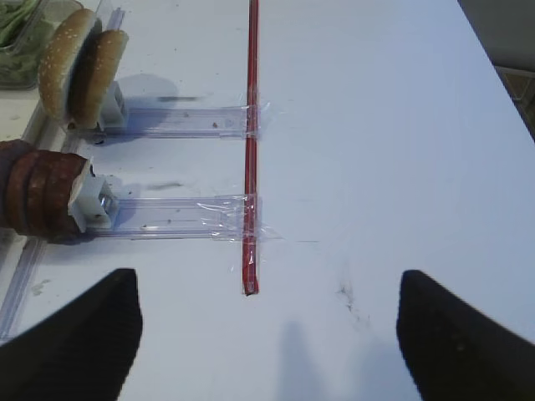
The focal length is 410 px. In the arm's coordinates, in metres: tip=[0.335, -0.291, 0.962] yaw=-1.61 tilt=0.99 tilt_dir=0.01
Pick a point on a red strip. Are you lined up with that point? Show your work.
Red strip: at (250, 150)
Spot straight below the gripper: (284, 396)
Offset right in the image ≈ -0.027 m
Offset up in the image ≈ 0.207 m
Image right, in the arm's axes = (cos(yaw), sin(yaw)) = (cos(-1.61), sin(-1.61)) = (-0.039, -0.999)
Image up, in the arm's axes = (-sin(yaw), cos(yaw)) = (0.999, -0.039)
Move = offset right · image right + offset up · image up = -0.027 · (-0.039, -0.999) + 0.207 · (0.999, -0.039) = (0.208, 0.019) m
New position = tip + move = (0.335, -0.291) + (0.208, 0.019) = (0.543, -0.272) m
Length of the move = √(0.208² + 0.019²) = 0.209 m
Lined up (within 0.02 m)? 0.209 ≥ 0.02, so no
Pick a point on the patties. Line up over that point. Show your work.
Patties: at (37, 192)
Spot straight below the gripper: (284, 396)
Offset right in the image ≈ -0.165 m
Offset up in the image ≈ 0.118 m
Image right, in the arm's axes = (cos(yaw), sin(yaw)) = (cos(-1.61), sin(-1.61)) = (-0.039, -0.999)
Image up, in the arm's axes = (-sin(yaw), cos(yaw)) = (0.999, -0.039)
Move = offset right · image right + offset up · image up = -0.165 · (-0.039, -0.999) + 0.118 · (0.999, -0.039) = (0.124, 0.160) m
New position = tip + move = (0.335, -0.291) + (0.124, 0.160) = (0.459, -0.131) m
Length of the move = √(0.124² + 0.160²) = 0.202 m
Lined up before moving (within 0.02 m)? 0.202 ≥ 0.02, so no
